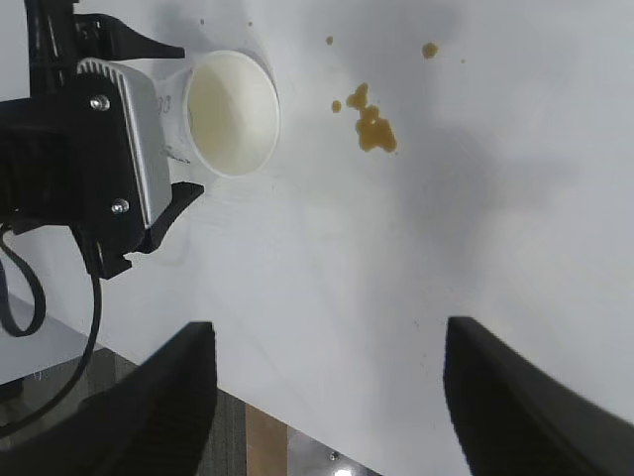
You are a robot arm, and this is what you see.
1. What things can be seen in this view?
A black gripper, a white cup, some brown spots and a white surface are in view, with part of the floor below.
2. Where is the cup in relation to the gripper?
The cup is held between the jaws of the black gripper.
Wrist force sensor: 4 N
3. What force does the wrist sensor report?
4 N
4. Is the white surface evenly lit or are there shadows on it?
There are soft shadows on it.
5. How far would I have to move to get from the cup at (233, 114) to the stain at (371, 124) in a straight line? Answer in a sentence.
distance from the cup at (233, 114) to the stain at (371, 124) is roughly 12.7 cm
6. The cup at (233, 114) is how far from the camera? Tell me briefly.
The depth of the cup at (233, 114) is 41.0 cm.
